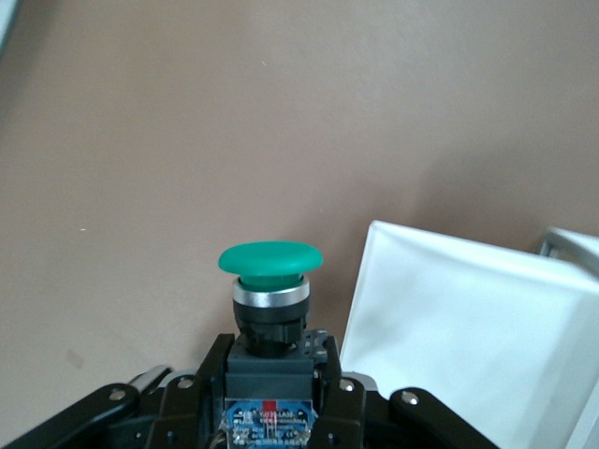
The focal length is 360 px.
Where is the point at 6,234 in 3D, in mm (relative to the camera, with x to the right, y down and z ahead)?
(-423, 12, 513)

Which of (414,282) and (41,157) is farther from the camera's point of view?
(41,157)

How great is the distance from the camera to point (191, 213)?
1.442 feet

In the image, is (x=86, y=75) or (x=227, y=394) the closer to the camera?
(x=227, y=394)

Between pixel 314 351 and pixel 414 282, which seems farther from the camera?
pixel 414 282

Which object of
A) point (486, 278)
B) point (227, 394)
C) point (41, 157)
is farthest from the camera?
point (41, 157)

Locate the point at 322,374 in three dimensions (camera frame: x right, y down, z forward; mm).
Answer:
(7, 53, 128)

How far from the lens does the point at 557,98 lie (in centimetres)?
32.8

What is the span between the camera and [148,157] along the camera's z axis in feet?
1.419

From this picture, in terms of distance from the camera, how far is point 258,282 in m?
0.129

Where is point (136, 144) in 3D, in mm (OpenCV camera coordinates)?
(-199, -98, 432)

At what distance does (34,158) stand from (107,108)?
0.446 feet

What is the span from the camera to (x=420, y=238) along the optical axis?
27.5 cm

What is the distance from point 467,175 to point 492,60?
10.7 cm

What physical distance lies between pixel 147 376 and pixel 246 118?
0.291m

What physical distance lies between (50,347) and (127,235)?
0.252 meters

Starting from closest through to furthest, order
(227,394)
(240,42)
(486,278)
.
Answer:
(227,394), (486,278), (240,42)

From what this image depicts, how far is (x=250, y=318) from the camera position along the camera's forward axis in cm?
12.8

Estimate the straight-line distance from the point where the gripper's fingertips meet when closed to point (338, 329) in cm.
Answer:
28.6

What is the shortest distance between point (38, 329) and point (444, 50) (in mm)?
658

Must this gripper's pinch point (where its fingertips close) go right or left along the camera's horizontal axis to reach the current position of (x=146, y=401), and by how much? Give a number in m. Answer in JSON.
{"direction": "left", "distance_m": 0.039}

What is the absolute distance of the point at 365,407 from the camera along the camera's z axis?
109 mm

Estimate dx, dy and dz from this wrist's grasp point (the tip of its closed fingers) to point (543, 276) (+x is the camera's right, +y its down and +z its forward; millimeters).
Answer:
(175, -25, 80)

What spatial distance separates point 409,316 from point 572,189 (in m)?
0.208

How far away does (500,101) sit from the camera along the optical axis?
33.8 centimetres

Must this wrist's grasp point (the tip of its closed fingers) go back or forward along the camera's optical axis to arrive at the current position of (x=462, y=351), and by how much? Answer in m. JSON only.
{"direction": "forward", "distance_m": 0.121}

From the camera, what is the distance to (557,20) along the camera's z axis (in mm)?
313
